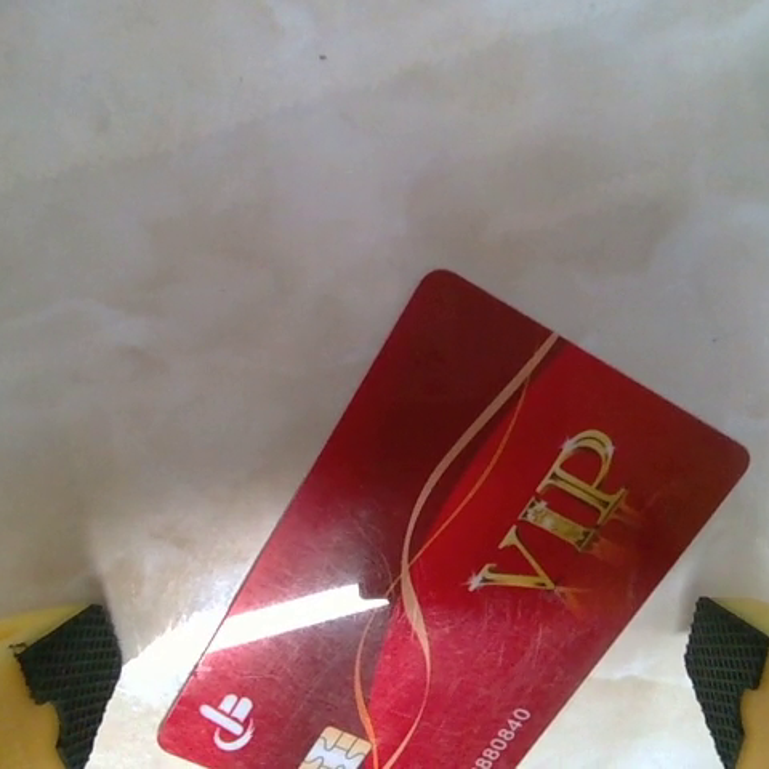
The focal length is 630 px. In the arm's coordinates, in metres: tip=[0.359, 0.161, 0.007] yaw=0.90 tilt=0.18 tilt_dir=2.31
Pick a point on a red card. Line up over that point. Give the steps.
Red card: pixel (478, 547)
Going straight down, the gripper lands at: (401, 625)
Error right in the picture ≈ 0.011 m
Error up in the picture ≈ 0.013 m
Picture right, in the arm's axes = (cos(yaw), sin(yaw)) = (cos(0.90), sin(0.90)) = (0.622, 0.783)
Picture up, in the arm's axes = (-sin(yaw), cos(yaw)) = (-0.783, 0.622)
Move = error right × picture right + error up × picture up = 0.011 × (0.622, 0.783) + 0.013 × (-0.783, 0.622) = (-0.003, 0.017) m
Target = tip + move = (0.359, 0.161) + (-0.003, 0.017) = (0.356, 0.178) m
Length of the move = √((-0.003)² + 0.017²) = 0.017 m
Lined up before moving (within 0.02 m)? 0.017 < 0.02, so yes
